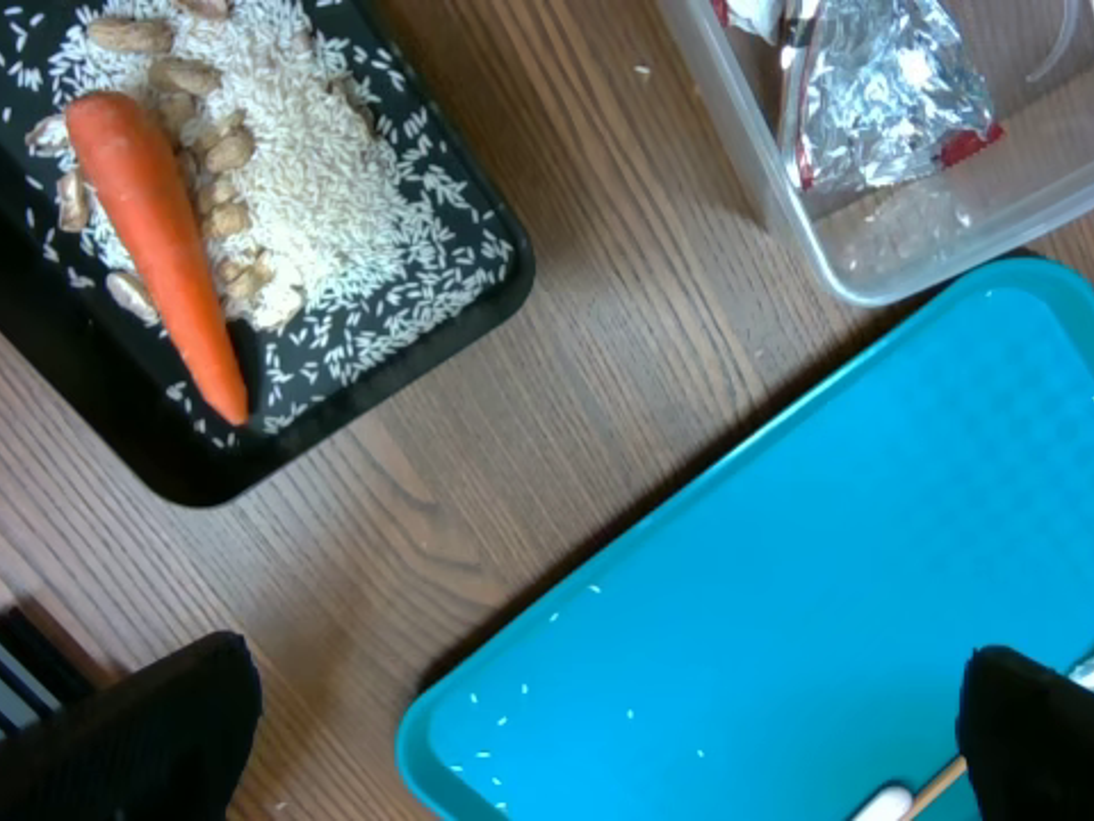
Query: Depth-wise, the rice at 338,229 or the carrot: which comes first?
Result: The carrot.
